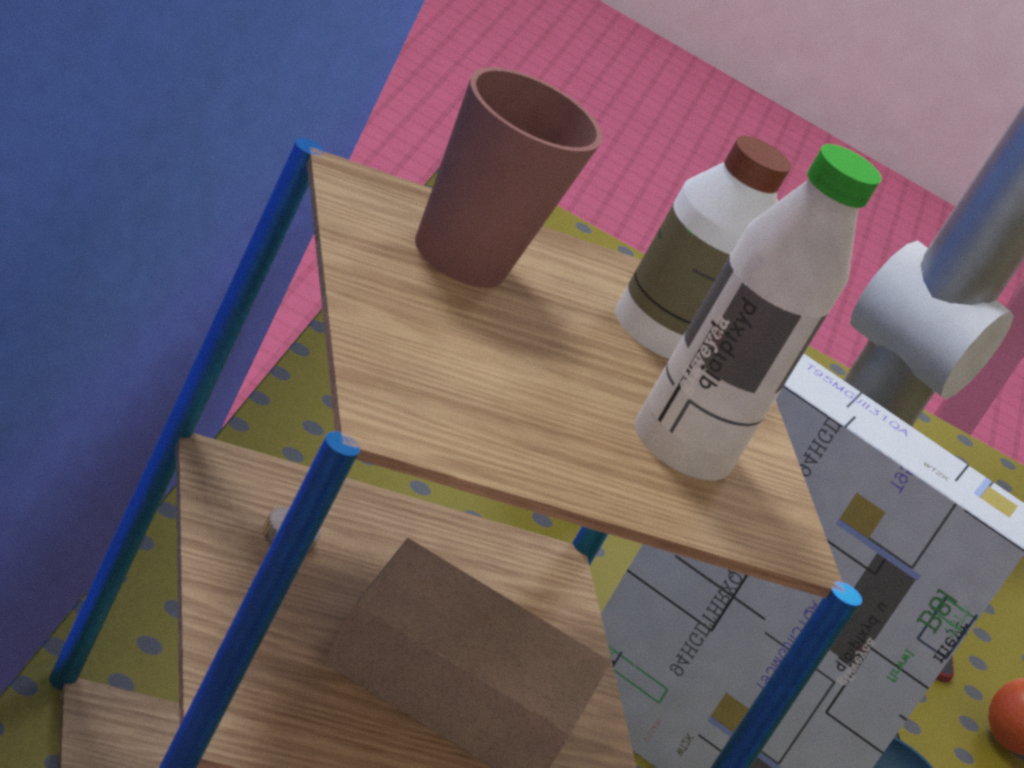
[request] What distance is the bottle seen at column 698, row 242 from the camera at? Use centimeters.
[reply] 116.3
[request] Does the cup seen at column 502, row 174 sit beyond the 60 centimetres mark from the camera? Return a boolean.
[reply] True
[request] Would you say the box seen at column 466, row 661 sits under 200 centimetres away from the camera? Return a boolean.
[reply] True
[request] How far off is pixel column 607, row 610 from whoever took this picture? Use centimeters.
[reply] 155.3
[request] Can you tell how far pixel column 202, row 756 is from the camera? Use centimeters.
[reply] 108.8
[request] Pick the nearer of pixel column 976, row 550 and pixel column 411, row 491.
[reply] pixel column 976, row 550
